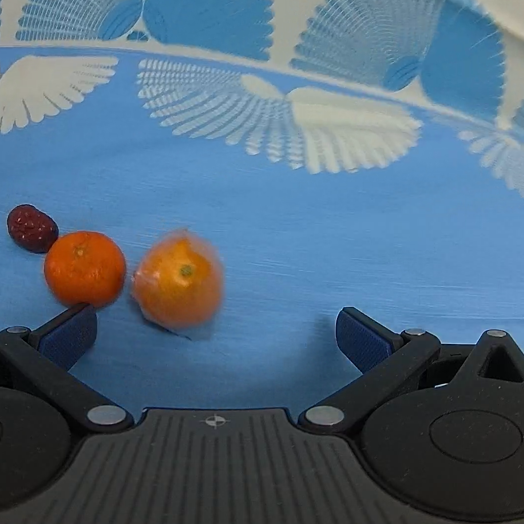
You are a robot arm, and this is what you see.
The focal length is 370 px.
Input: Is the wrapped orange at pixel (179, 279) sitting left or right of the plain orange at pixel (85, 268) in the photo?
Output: right
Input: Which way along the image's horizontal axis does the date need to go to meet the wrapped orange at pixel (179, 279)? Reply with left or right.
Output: right
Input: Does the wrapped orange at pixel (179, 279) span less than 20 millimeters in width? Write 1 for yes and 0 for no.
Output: 0
